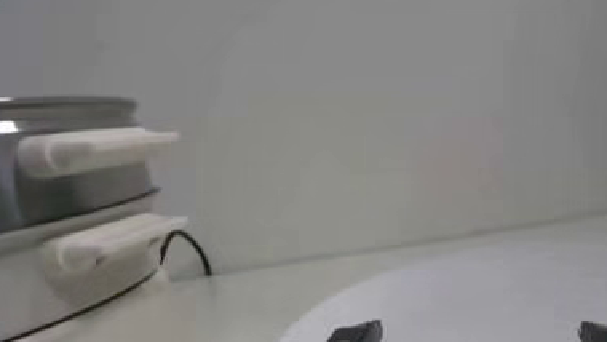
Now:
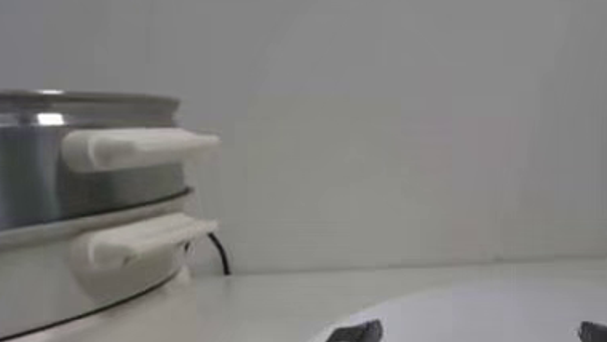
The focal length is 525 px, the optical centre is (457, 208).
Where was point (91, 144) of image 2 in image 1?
[47, 149]
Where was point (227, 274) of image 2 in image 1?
[208, 271]
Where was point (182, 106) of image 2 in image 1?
[140, 106]
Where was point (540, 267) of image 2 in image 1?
[517, 234]
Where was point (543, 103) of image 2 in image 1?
[505, 71]
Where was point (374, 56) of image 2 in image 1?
[331, 40]
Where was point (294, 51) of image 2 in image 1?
[250, 43]
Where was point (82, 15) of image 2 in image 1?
[25, 24]
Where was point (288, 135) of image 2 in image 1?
[253, 127]
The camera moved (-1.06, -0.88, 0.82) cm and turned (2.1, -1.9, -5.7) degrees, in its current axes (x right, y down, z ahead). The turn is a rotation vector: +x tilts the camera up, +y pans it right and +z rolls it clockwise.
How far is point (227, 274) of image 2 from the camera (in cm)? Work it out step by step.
Same point in image 1: (208, 271)
Lens distortion: small
With the camera's turn undone = (208, 271) rotated by (-2.1, 1.9, 5.7) degrees = (222, 266)
Disparity in y = 266 - 274 = -8 px, too small to triangulate
Estimated depth ~ 72.6 cm
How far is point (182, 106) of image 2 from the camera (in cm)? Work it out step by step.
Same point in image 1: (140, 106)
Lens distortion: small
With the camera's turn undone = (140, 106) rotated by (-2.1, 1.9, 5.7) degrees = (176, 98)
Disparity in y = 98 - 106 = -8 px, too small to triangulate
Estimated depth ~ 69.2 cm
